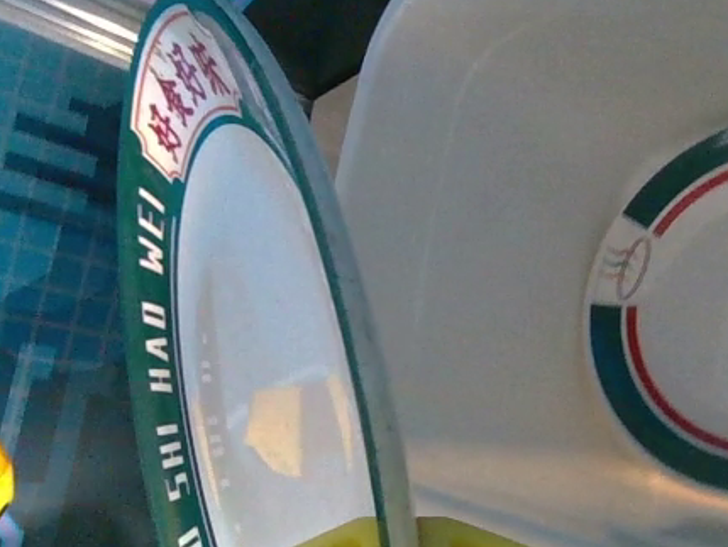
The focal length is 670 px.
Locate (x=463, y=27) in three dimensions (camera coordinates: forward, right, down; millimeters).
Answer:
(304, 45, -111)

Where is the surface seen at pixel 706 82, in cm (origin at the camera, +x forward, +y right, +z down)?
(30.9, 16.3, -9.1)

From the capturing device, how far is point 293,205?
0.128 metres

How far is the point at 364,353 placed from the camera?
70mm

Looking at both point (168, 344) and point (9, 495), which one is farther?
point (9, 495)

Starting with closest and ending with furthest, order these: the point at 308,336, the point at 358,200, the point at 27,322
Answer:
1. the point at 308,336
2. the point at 358,200
3. the point at 27,322

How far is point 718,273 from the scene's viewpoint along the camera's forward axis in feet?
1.031

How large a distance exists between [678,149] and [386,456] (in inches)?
13.21

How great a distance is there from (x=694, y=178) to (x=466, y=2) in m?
0.150

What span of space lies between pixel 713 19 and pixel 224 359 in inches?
9.37

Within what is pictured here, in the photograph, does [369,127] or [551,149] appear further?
[551,149]

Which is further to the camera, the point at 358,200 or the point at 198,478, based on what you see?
the point at 358,200

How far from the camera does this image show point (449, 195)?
328 mm

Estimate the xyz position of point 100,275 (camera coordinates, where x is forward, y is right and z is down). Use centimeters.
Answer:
(73.7, -28.6, 0.3)

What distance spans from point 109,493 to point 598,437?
567mm

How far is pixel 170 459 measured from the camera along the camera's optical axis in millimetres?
195

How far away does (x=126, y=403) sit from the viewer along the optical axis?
0.739m

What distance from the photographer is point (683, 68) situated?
0.303 metres

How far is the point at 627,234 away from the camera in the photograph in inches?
14.07

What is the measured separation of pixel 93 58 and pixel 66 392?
1.194ft

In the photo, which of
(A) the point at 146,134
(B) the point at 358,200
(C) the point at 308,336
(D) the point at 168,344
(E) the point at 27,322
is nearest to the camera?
(C) the point at 308,336

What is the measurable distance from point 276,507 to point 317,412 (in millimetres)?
37

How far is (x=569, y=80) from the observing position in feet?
1.077
